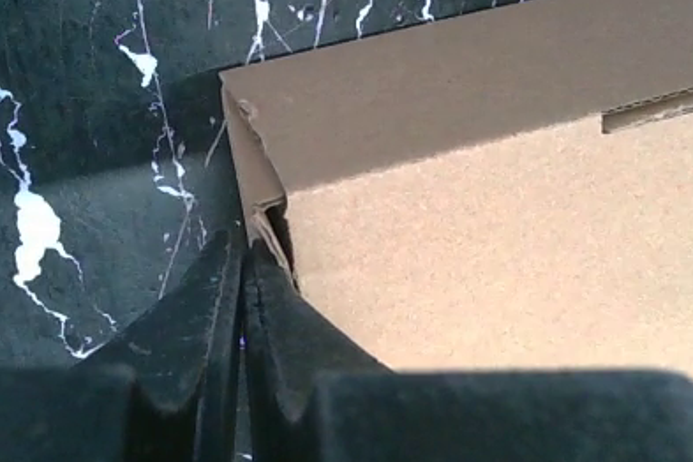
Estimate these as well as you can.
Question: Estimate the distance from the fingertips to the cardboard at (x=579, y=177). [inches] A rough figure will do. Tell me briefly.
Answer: I'd put it at 3 inches.

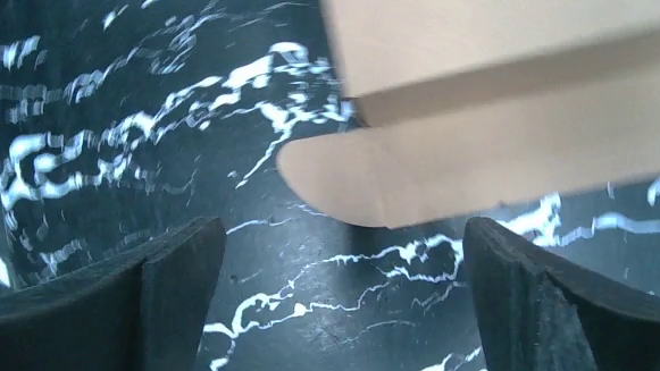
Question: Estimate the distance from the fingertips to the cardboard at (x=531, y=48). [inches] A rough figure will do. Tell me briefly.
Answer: I'd put it at 4 inches.

